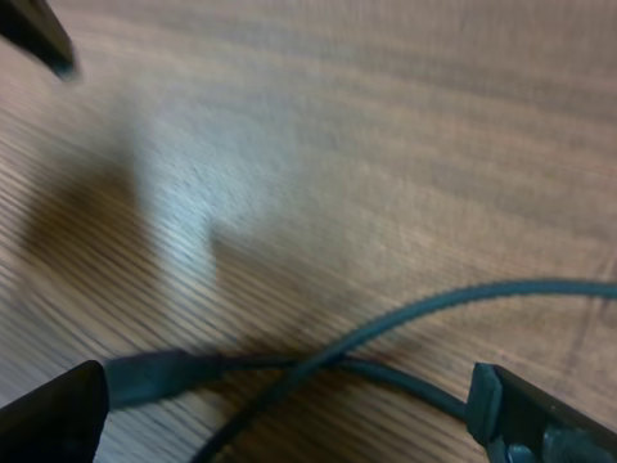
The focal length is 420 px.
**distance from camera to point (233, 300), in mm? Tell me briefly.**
The depth of point (233, 300) is 131 mm.

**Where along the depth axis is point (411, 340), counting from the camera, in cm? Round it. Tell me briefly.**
Looking through the camera, point (411, 340) is about 12 cm away.

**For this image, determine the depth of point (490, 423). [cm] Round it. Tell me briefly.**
Along the camera's viewing axis, point (490, 423) is 9 cm out.

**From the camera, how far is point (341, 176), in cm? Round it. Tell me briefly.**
Point (341, 176) appears at a camera distance of 15 cm.

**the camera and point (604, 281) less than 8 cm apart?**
no

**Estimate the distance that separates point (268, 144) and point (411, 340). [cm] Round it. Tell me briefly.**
Taking depth into account, point (268, 144) and point (411, 340) are 9 cm apart.

